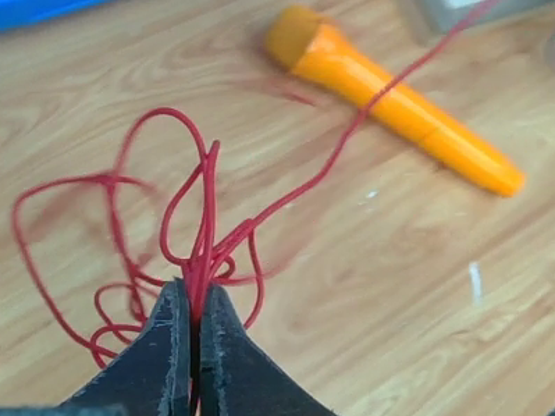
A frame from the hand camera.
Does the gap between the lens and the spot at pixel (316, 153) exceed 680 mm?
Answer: No
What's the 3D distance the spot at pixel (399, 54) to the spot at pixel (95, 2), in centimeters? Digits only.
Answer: 25.9
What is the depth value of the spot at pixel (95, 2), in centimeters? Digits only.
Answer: 41.9
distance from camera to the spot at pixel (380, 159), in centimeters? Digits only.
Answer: 49.3
